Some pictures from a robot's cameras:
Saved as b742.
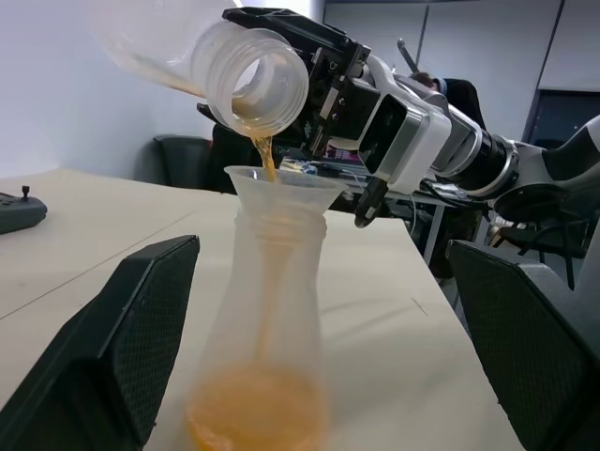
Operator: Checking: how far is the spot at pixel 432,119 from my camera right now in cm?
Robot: 19.8 cm.
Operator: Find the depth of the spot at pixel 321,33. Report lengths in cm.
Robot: 18.4 cm.
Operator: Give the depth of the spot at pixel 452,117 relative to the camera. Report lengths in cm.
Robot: 27.8 cm.
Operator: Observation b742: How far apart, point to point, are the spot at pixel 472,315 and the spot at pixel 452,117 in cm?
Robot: 22.7 cm.
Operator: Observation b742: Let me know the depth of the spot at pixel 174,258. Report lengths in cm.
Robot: 8.2 cm.
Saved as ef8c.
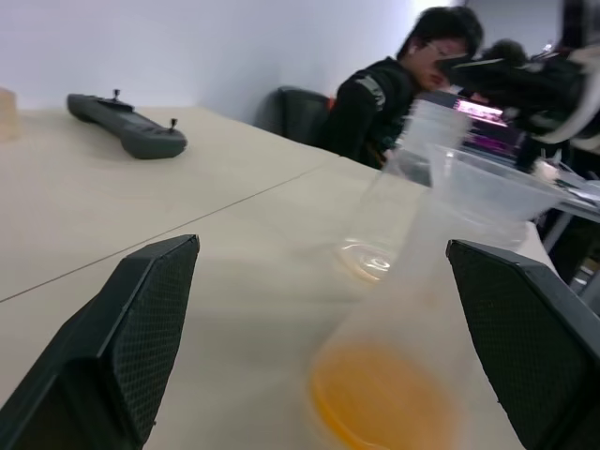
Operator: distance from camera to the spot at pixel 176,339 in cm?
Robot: 8.4 cm.
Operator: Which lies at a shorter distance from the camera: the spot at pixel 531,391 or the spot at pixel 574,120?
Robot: The spot at pixel 531,391.
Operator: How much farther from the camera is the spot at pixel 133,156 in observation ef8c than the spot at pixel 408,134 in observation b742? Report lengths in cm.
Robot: 30.4 cm.
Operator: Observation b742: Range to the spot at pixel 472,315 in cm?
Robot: 9.0 cm.
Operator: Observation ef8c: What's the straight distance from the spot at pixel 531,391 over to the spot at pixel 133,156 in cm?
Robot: 53.2 cm.
